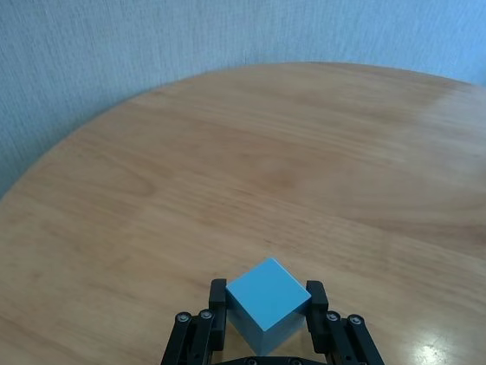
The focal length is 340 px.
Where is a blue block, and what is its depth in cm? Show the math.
Location: (268, 300)
Edge pixels: (244, 274), (291, 334)
Size in the image = √((291 - 244)² + (334 - 274)²) = 76 px
Actual size ≈ 3.9 cm
Distance = focal length × actual size / size in the image = 340 × 3.9 / 76 = 17.4 cm
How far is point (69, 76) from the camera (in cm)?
31.7
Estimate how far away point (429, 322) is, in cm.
18.9
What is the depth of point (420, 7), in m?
0.647
